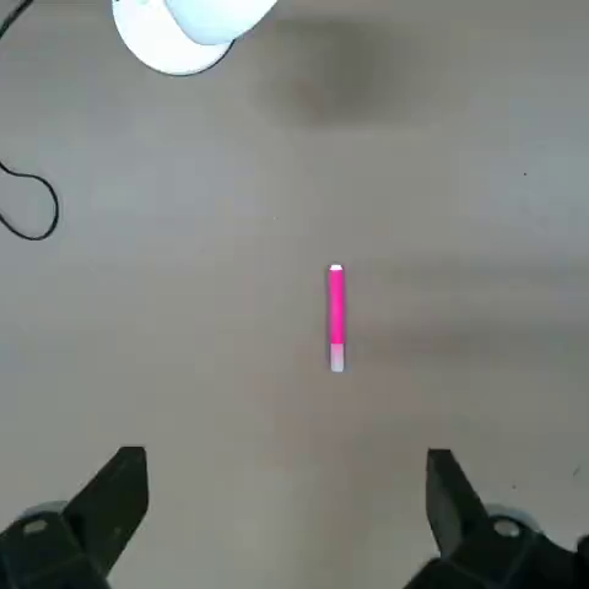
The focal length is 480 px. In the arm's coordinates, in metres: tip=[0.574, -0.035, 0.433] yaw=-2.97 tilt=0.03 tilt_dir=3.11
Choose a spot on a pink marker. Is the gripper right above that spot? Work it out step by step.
Pink marker: at (335, 270)
Spot straight below the gripper: (304, 296)
Gap right in the image ≈ 0.038 m
Gap up in the image ≈ 0.031 m
Image right, in the arm's axes = (cos(yaw), sin(yaw)) = (cos(-2.97), sin(-2.97)) = (-0.985, -0.171)
Image up, in the arm's axes = (-sin(yaw), cos(yaw)) = (0.171, -0.985)
Move = gap right × image right + gap up × image up = 0.038 × (-0.985, -0.171) + 0.031 × (0.171, -0.985) = (-0.032, -0.037) m
Goal = tip + move = (0.574, -0.035) + (-0.032, -0.037) = (0.542, -0.072) m
Length of the move = √((-0.032)² + (-0.037)²) = 0.049 m
Lined up (within 0.02 m)? 0.049 ≥ 0.02, so no
